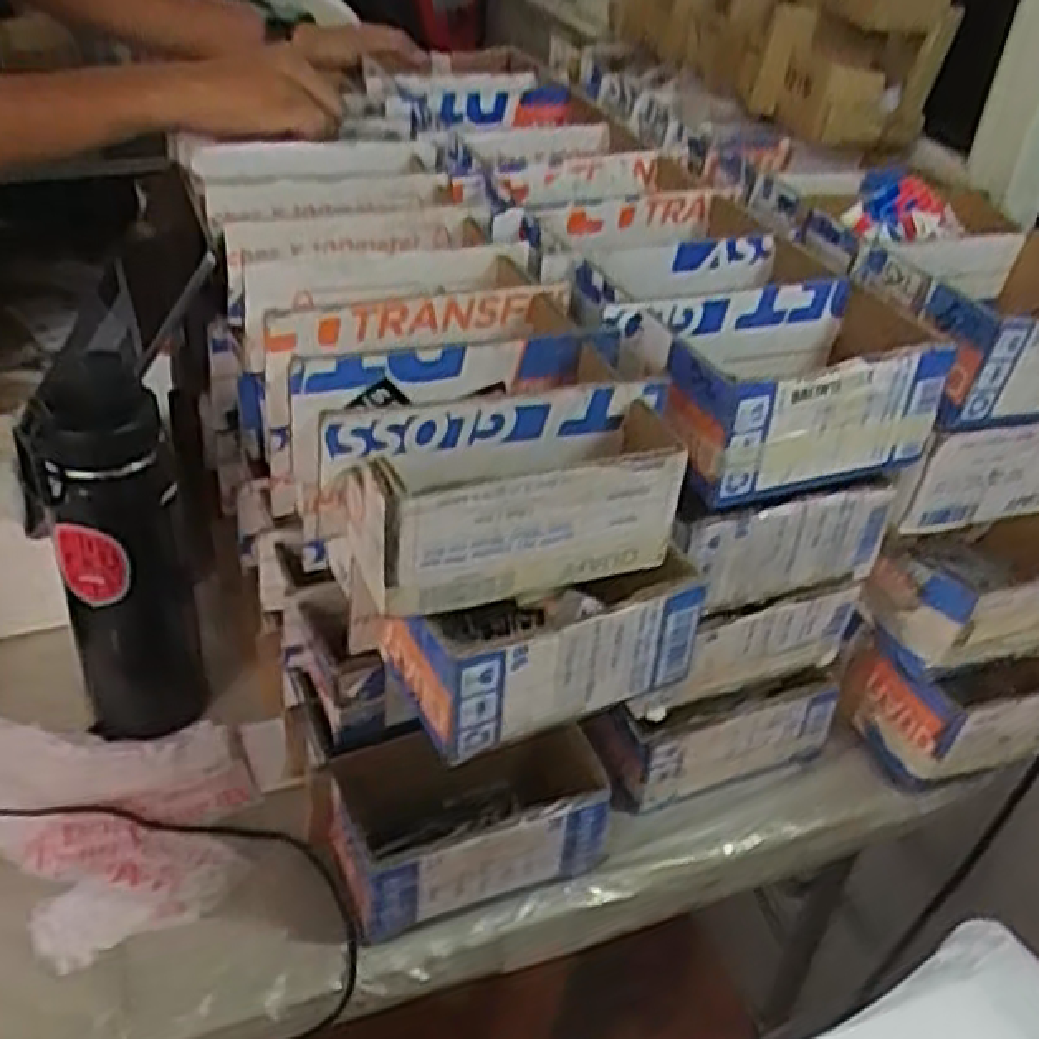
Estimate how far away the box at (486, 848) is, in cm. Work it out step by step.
Opposite edges: (335, 861), (605, 769)
True size ≈ 17.5 cm
Apparent size = √((605 − 335)² + (861 − 769)²) = 285 px
Focal length ≈ 1100 px
Distance = focal length × true size ÷ apparent size = 1100 × 17.5 ÷ 285 = 67.5 cm
